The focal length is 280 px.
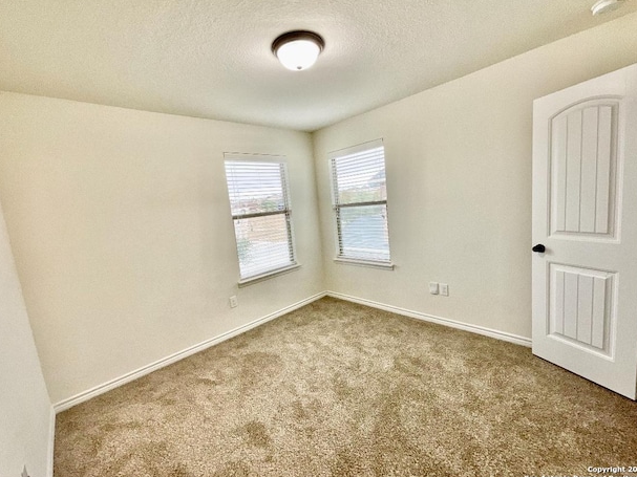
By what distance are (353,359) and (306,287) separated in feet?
5.04

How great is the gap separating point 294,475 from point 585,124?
265cm

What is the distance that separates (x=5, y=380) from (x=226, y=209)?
2.08m

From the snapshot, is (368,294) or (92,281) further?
(368,294)

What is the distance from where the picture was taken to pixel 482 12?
1569 mm

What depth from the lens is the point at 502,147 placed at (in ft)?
7.70

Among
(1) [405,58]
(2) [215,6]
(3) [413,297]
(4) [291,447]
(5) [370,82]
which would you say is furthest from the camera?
(3) [413,297]

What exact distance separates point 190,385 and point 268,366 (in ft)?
2.06

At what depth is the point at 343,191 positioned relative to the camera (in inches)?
145

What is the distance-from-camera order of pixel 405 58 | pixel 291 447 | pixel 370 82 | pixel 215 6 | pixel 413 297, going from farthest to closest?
1. pixel 413 297
2. pixel 370 82
3. pixel 405 58
4. pixel 291 447
5. pixel 215 6

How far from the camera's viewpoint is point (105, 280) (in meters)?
2.28

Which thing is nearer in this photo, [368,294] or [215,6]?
[215,6]

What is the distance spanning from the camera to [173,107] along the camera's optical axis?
2471mm

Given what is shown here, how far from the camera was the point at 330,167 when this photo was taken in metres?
3.71

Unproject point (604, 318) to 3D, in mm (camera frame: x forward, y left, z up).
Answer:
(1857, -1830, -509)

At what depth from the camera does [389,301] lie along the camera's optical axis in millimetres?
3417

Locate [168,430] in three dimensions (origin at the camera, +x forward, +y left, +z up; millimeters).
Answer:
(1808, 964, -1230)

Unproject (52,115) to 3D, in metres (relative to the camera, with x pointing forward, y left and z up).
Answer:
(2.03, 1.96, 0.90)

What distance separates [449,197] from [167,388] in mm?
2967

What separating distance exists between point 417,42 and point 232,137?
2.02 metres

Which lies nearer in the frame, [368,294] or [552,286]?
[552,286]

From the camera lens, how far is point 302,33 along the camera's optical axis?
159 centimetres

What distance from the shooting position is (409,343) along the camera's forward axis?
2.66m
